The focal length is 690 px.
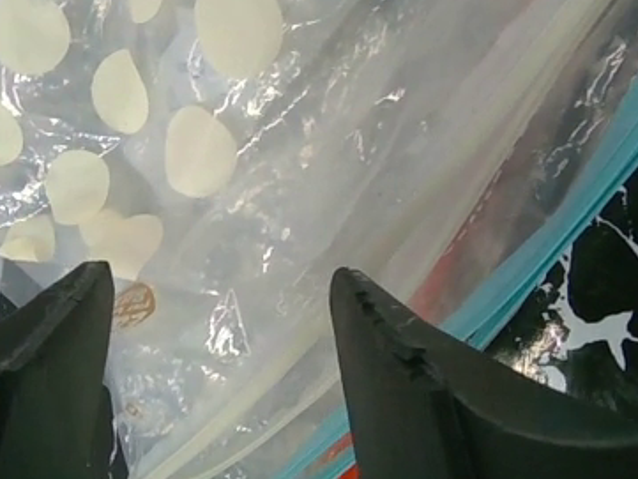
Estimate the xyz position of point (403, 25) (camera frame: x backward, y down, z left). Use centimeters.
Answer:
(-18.4, -5.7, -2.2)

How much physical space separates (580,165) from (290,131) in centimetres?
7.7

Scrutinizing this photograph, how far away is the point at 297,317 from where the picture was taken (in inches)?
8.29

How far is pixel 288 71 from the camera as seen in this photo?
19.3 cm

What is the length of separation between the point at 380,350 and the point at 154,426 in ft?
0.532

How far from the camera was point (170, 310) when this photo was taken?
0.774 ft

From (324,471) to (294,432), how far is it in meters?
0.014

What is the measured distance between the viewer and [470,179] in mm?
190

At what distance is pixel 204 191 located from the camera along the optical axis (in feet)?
0.704

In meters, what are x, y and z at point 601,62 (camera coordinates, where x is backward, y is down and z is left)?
(-0.181, -0.045, -0.071)

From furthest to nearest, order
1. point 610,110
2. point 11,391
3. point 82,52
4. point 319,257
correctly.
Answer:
1. point 82,52
2. point 319,257
3. point 610,110
4. point 11,391

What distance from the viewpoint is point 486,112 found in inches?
7.09

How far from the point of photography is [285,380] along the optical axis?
21.4 cm

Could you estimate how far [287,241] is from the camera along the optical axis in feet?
0.686

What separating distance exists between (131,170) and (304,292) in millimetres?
73

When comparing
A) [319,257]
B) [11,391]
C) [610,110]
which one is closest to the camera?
[11,391]

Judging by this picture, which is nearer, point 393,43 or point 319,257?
point 393,43

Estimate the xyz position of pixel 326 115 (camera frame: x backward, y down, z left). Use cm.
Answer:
(-19.6, -3.5, -0.2)

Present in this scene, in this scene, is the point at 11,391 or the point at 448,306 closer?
the point at 11,391

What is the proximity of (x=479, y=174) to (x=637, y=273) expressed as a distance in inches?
1.76

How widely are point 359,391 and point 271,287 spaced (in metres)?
0.086

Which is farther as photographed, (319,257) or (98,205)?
(98,205)

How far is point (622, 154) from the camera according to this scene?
0.153 metres
